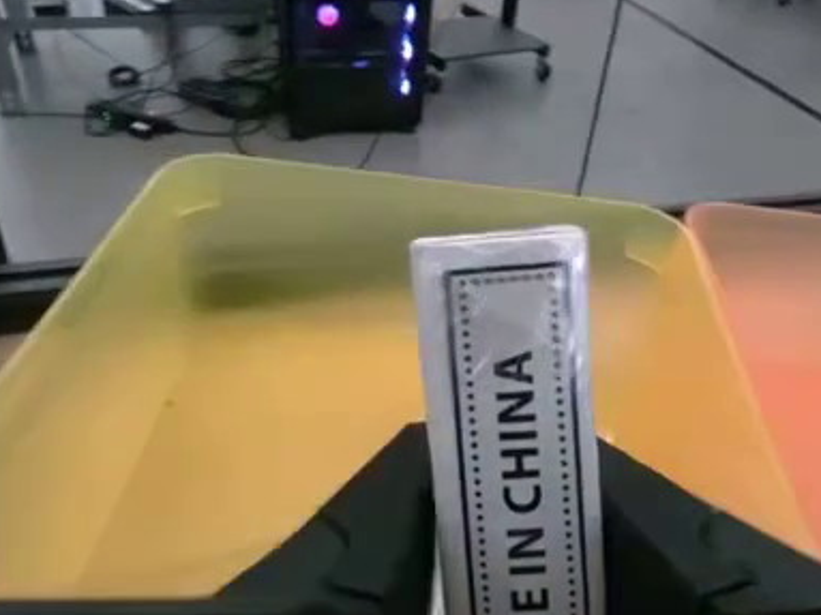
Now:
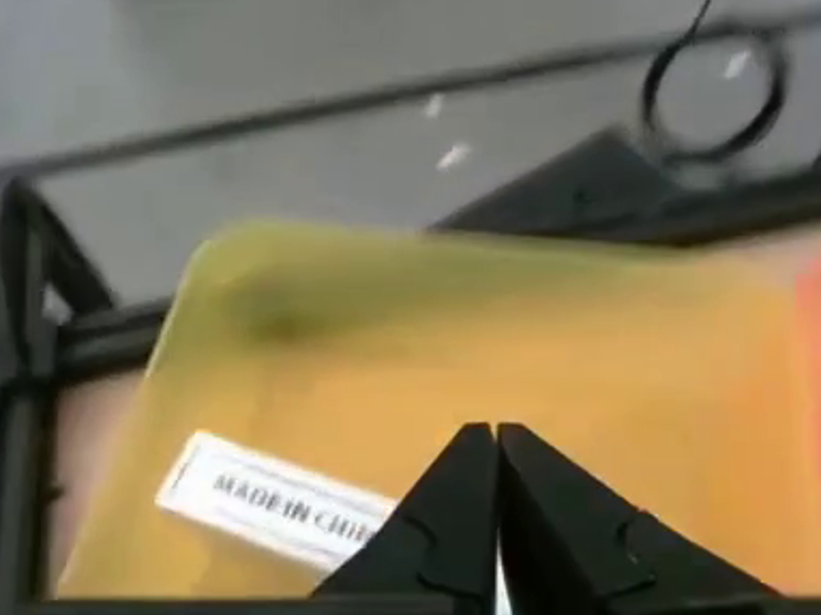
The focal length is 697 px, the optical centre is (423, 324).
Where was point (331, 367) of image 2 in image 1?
[265, 328]
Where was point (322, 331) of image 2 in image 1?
[262, 288]
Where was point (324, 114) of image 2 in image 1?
hidden
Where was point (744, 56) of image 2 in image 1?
hidden
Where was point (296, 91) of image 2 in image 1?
hidden
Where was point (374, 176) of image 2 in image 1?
hidden
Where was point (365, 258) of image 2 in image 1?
[317, 197]
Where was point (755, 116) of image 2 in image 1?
hidden
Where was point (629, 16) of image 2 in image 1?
hidden
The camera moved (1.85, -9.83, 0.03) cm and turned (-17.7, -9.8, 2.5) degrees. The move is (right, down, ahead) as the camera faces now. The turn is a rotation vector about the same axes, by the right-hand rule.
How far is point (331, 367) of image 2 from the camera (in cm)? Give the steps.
Match in image 1: (265, 328)
Lens distortion: small
With the camera's turn undone = (265, 328) rotated by (17.7, 9.8, -2.5) degrees = (379, 113)
Parallax in y = 113 − 367 = -254 px
Pixels from centre = 113 − 324 = -211 px
Depth = (focal length × move down − pixels from centre × move ahead) / parallax = (697 × (-9.83) − (-211) × 0.03) / (-254) = (-6851.51 − (-6.33)) / (-254) = -6845.18 / (-254) = 26.9 cm
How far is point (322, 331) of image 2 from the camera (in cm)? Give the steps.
Match in image 1: (262, 288)
Lens distortion: small
With the camera's turn undone = (262, 288) rotated by (17.7, 9.8, -2.5) degrees = (372, 70)
Parallax in y = 70 − 331 = -261 px
Pixels from centre = 70 − 324 = -254 px
Depth = (focal length × move down − pixels from centre × move ahead) / parallax = (697 × (-9.83) − (-254) × 0.03) / (-261) = (-6851.51 − (-7.62)) / (-261) = -6843.89 / (-261) = 26.2 cm
